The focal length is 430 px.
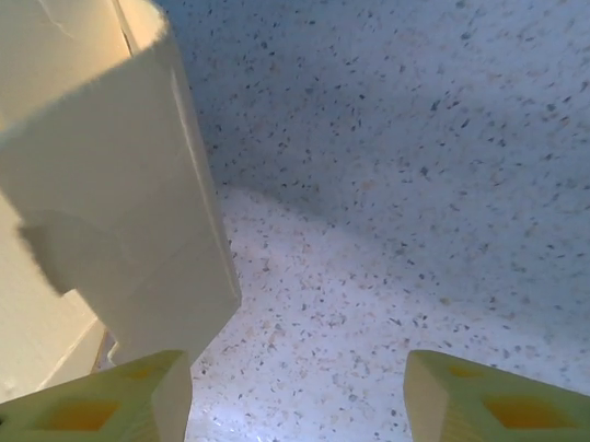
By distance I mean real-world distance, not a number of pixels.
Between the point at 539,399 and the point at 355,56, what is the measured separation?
0.183 meters

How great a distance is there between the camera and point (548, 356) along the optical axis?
169 mm

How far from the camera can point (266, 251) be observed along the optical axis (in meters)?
0.212

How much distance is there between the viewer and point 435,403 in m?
0.077

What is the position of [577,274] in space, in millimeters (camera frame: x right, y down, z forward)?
(112, 21, 170)

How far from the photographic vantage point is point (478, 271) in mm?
182

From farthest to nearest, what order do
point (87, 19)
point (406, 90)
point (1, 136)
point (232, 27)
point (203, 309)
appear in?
1. point (232, 27)
2. point (406, 90)
3. point (203, 309)
4. point (87, 19)
5. point (1, 136)

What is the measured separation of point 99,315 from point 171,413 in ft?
0.092

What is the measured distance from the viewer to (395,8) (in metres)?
0.213

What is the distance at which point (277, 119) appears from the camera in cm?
22.2

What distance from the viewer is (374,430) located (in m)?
0.183

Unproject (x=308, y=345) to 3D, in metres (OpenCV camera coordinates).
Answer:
(0.006, 0.057, 0.198)

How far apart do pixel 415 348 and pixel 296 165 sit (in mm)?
101

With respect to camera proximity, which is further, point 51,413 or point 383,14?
point 383,14

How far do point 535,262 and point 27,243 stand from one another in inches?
7.01

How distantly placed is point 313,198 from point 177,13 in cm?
14.7

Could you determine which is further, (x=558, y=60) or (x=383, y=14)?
(x=383, y=14)

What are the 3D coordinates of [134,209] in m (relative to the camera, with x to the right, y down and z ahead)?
(-0.034, -0.002, 0.091)

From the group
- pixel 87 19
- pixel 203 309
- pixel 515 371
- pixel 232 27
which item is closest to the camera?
pixel 87 19

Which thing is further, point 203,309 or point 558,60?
point 558,60

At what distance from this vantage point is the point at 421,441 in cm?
8.5

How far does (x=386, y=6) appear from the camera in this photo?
0.214 m

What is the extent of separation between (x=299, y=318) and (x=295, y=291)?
0.013 meters
